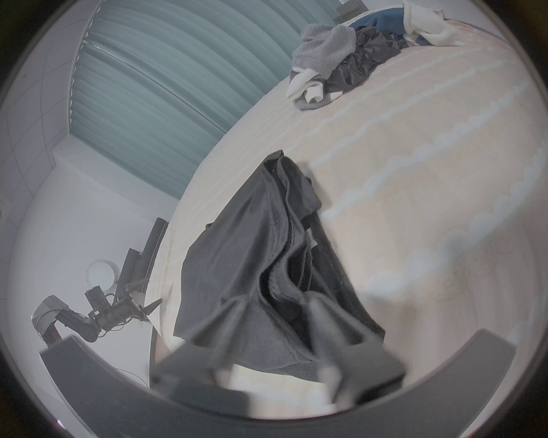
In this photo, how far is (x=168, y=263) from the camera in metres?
0.52

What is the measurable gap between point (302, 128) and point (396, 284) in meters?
0.27

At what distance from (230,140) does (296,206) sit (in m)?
0.80

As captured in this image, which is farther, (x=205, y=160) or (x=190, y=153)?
(x=190, y=153)

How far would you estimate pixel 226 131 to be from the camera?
57.27 inches

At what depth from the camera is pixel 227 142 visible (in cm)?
82.8

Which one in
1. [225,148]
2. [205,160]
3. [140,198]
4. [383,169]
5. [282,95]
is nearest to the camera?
[383,169]

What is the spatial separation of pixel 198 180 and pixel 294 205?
2.963 feet

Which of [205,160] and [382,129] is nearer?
[382,129]

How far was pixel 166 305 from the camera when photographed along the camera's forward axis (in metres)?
0.35

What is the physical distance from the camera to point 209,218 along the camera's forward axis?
1.180 ft

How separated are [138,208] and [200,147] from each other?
4.801 feet

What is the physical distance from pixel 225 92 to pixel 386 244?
66.61 inches

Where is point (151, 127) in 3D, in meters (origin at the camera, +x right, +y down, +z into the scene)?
(-1.484, -1.121, 1.285)

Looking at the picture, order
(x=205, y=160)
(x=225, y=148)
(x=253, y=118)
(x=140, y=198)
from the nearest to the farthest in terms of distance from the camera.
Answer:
(x=253, y=118) → (x=225, y=148) → (x=205, y=160) → (x=140, y=198)

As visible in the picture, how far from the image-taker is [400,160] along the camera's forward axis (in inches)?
3.94

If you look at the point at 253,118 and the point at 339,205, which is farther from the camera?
the point at 253,118

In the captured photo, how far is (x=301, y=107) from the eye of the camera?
0.27 meters

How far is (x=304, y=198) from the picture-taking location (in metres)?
0.13

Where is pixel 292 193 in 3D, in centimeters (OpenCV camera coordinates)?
(1.7, -2.4, 13.4)

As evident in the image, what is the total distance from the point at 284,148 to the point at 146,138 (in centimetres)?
221.6

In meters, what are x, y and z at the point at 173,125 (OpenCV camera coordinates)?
(-1.168, -1.085, 1.327)

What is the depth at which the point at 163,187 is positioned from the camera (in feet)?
6.99
